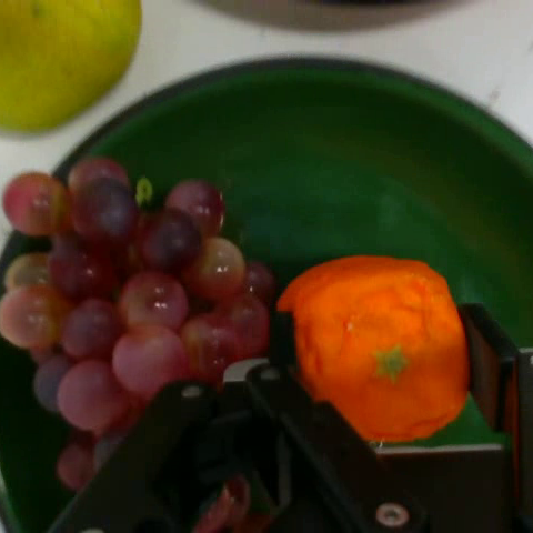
Input: From this photo, how wide is the grapes?
Output: 0.02 meters
Input: Between the green plate and the orange fruit, which is nearer the lens?
1: the orange fruit
2: the green plate
Output: 1: the orange fruit
Input: distance between the orange fruit at pixel (381, 344) and the green pear at pixel (24, 56)?
1: 0.14 meters
2: 0.23 meters
3: 0.37 meters
Output: 1: 0.14 meters
